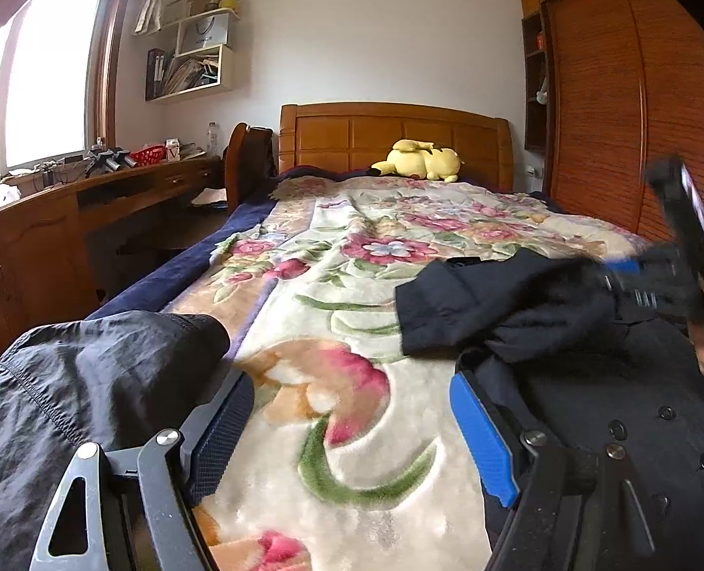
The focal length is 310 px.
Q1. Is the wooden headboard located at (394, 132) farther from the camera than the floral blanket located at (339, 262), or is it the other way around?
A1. the wooden headboard

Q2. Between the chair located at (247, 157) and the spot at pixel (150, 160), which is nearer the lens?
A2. the chair located at (247, 157)

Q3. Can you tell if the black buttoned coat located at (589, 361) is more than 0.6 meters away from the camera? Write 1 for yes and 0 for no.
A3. 0

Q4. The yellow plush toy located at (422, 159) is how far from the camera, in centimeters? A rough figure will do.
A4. about 147 centimeters

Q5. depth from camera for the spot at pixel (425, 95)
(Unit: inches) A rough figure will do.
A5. about 64 inches

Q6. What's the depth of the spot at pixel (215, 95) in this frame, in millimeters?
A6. about 1582 millimeters

